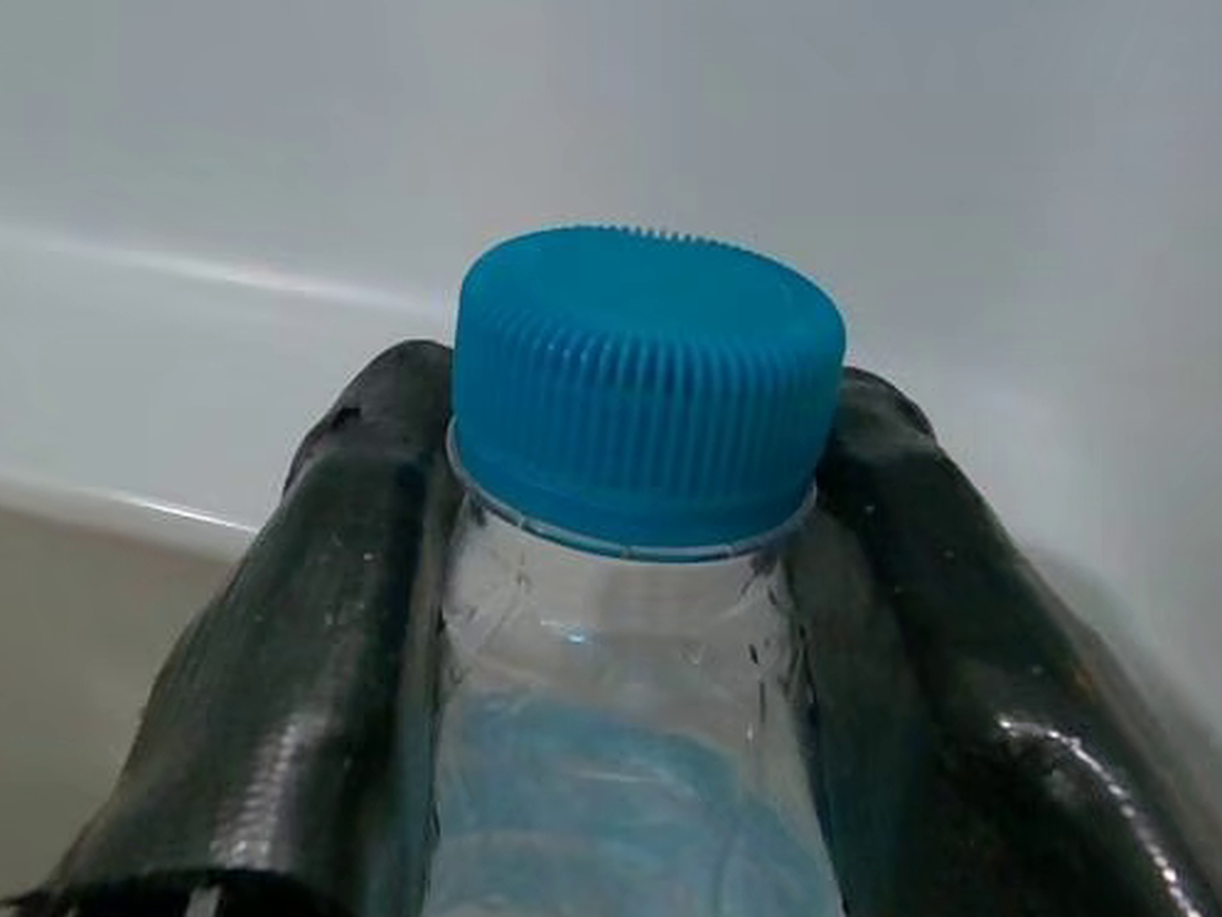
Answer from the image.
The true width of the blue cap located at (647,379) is 2.8 centimetres.
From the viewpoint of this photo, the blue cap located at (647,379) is 6.5 centimetres away.
